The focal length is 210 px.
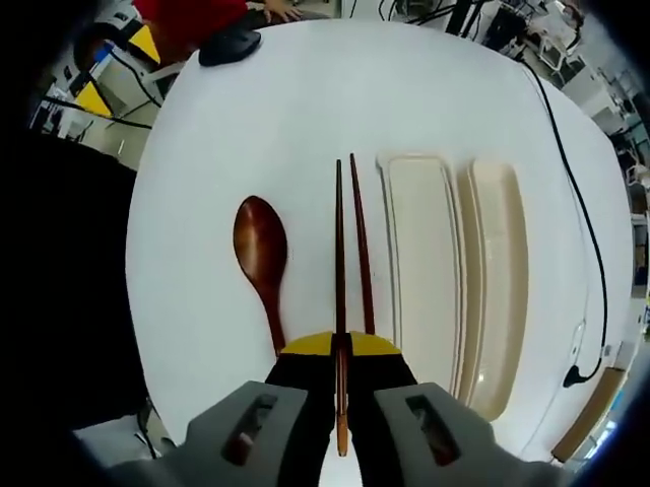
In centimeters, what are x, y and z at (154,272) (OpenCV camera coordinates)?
(-17.5, 3.4, 15.0)

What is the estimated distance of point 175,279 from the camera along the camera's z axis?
0.149 meters

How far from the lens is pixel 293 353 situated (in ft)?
0.265

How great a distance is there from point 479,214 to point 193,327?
245mm

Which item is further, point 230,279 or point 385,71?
point 385,71

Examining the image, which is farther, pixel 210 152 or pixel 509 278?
pixel 210 152

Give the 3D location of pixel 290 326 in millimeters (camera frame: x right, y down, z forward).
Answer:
(-33, 64, 142)

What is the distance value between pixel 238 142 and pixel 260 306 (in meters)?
0.139

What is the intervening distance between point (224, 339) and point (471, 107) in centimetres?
32.0

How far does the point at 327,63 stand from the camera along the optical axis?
172 mm

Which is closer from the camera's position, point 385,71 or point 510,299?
point 510,299

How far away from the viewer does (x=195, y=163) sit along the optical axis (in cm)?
16.2

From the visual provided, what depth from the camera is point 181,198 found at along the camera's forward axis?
0.518 feet

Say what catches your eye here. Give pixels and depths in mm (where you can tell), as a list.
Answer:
- black cable [585,203]
- white table [304,101]: 165 mm
- cream cutlery case [421,265]: 144 mm
- dark wooden chopstick [339,244]: 147 mm
- brown wooden spoon [261,244]: 136 mm

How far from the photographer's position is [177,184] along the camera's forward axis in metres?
0.160

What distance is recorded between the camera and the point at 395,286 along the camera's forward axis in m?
0.143

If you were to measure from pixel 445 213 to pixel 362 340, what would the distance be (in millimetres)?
111

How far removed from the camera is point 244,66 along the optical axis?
0.177m
